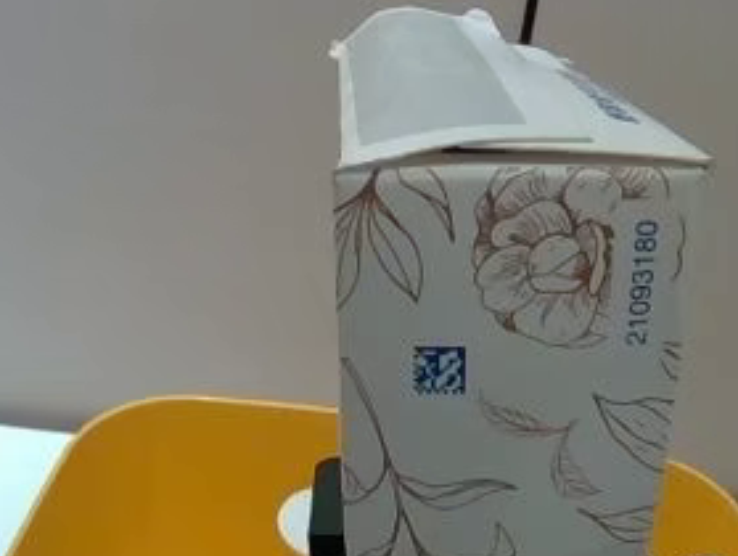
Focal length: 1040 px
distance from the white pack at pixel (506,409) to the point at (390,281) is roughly 18 millimetres
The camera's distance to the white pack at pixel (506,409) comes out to 105 millimetres.
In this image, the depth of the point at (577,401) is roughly 104 millimetres.
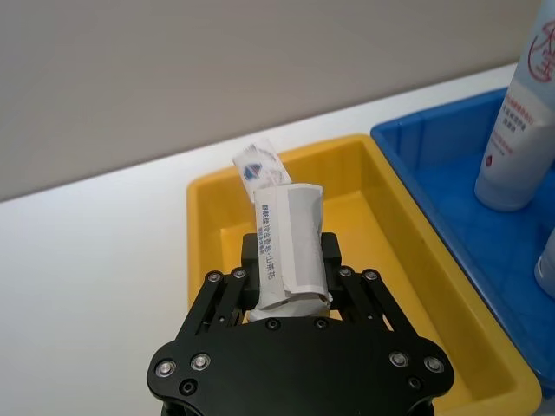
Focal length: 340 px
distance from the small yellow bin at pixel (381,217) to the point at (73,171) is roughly 405 millimetres
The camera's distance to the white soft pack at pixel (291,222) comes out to 154 millimetres.
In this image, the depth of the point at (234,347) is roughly 106 millimetres.
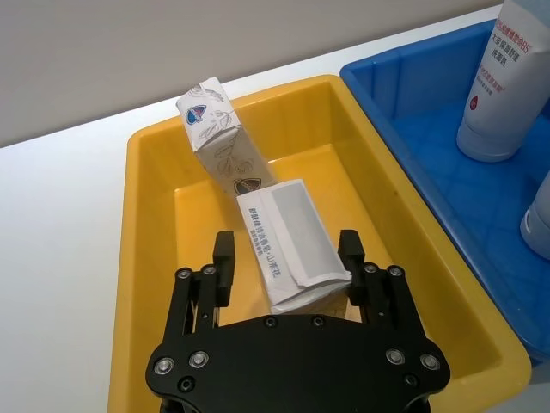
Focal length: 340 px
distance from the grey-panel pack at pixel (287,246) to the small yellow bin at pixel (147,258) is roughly 119 millimetres
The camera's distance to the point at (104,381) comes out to 236 millimetres.
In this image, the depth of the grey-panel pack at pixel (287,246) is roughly 147 millimetres.
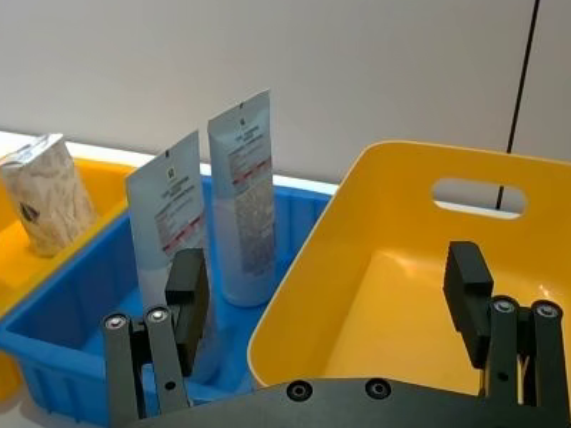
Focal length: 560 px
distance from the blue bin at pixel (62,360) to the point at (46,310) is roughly 61 millimetres
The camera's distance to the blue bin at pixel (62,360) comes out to 334 millimetres.
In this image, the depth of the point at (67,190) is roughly 505 millimetres.
